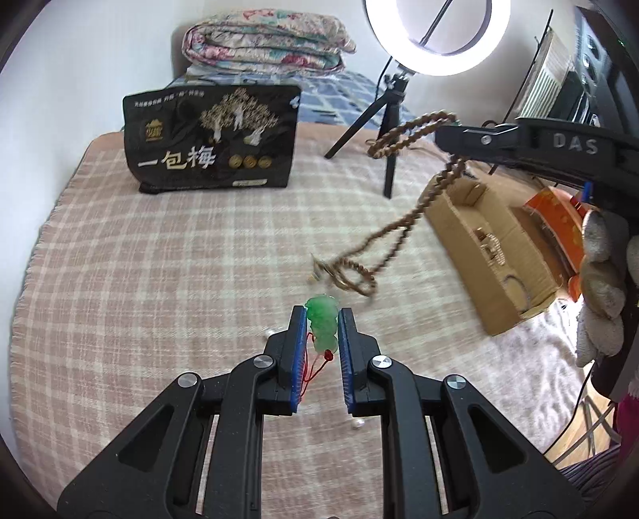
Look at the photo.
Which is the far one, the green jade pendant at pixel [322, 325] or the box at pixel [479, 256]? I think the box.
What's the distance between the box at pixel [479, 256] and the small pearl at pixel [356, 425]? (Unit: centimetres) They're about 24 centimeters apart.
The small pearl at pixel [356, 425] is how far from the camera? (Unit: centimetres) It's roughly 18 centimeters from the lens.
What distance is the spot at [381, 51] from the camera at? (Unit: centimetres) About 118 centimeters.
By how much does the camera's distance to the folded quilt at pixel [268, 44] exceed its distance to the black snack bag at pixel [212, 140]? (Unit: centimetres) It's 46 centimeters deeper.
